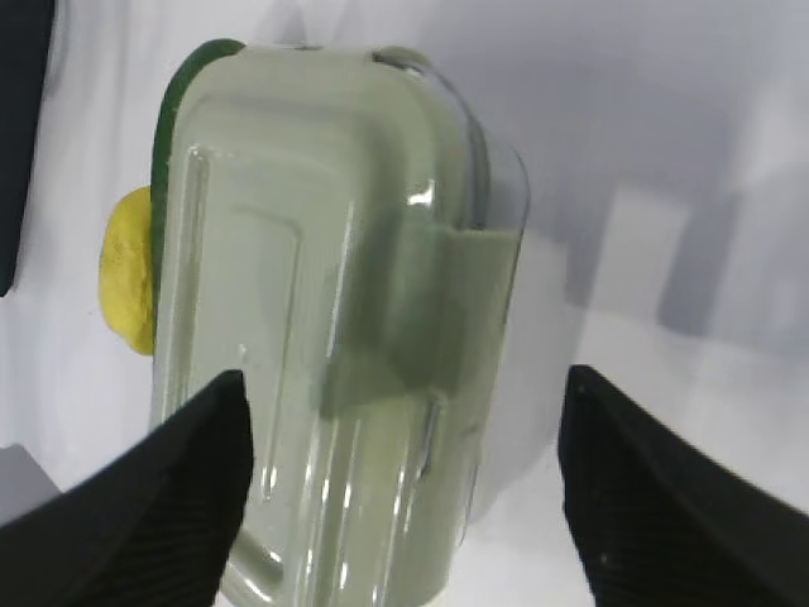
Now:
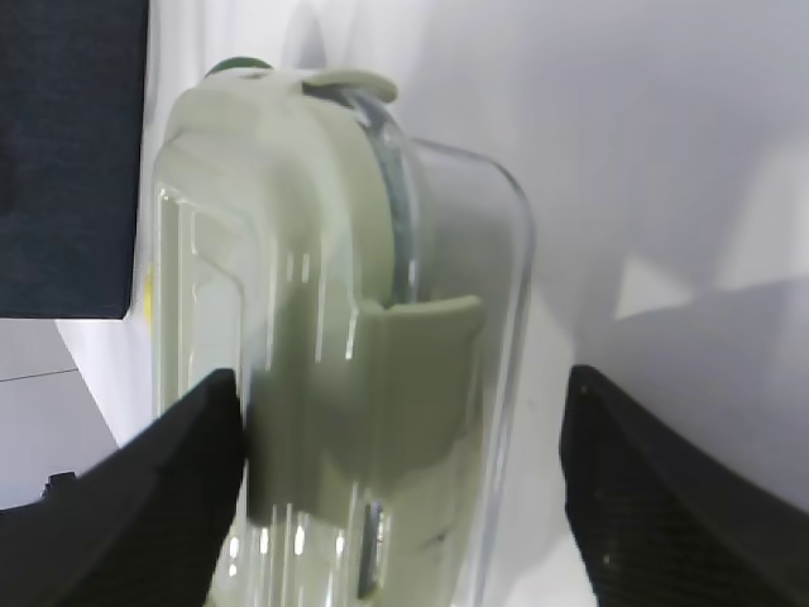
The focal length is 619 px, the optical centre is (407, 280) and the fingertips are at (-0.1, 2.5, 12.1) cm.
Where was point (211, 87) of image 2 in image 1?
[255, 58]
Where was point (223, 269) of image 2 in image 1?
[272, 216]
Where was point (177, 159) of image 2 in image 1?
[217, 119]
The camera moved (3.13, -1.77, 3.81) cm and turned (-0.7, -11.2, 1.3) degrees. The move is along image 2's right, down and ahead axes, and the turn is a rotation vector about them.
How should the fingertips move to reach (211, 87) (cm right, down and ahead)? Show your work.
Same point in image 1: (255, 58)
Lens distortion: small
Without the rotation = (255, 58) rotated by (0.7, 11.2, -1.3) degrees = (374, 58)
Disparity in x = 374 − 211 = 163 px
Pixels from centre = 374 − 407 = -33 px
Depth = (focal length × move right − pixels from centre × move ahead) / disparity = (619 × 3.13 − (-33) × 3.81) / 163 = (1937.47 − (-125.73)) / 163 = 2063.2 / 163 = 12.7 cm
Right of the camera = (x − centre x) × depth / focal length = (211 − 407) × 12.7 / 619 = -4.0 cm
Down from the camera = (y − centre y) × depth / focal length = (87 − 280) × 12.7 / 619 = -4.0 cm
Offset = (right, down, depth) − fingertips = (-4.0, -4.0, 12.7) − (-0.1, 2.5, 12.1) = (-3.9, -6.5, 0.6) cm
Is that point where the fingertips would close? no
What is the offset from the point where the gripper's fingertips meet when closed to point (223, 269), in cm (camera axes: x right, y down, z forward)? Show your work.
Same point in image 1: (272, 216)
Lens distortion: small
Without the rotation = (272, 216) rotated by (0.7, 11.2, -1.3) degrees = (394, 212)
Disparity in x = 394 − 223 = 171 px
Pixels from centre = 394 − 407 = -13 px
Depth = (focal length × move right − pixels from centre × move ahead) / disparity = (619 × 3.13 − (-13) × 3.81) / 171 = (1937.47 − (-49.53)) / 171 = 1987 / 171 = 11.6 cm
Right of the camera = (x − centre x) × depth / focal length = (223 − 407) × 11.6 / 619 = -3.4 cm
Down from the camera = (y − centre y) × depth / focal length = (269 − 280) × 11.6 / 619 = -0.2 cm
Offset = (right, down, depth) − fingertips = (-3.4, -0.2, 11.6) − (-0.1, 2.5, 12.1) = (-3.3, -2.7, -0.5) cm
Is that point where the fingertips would close? no
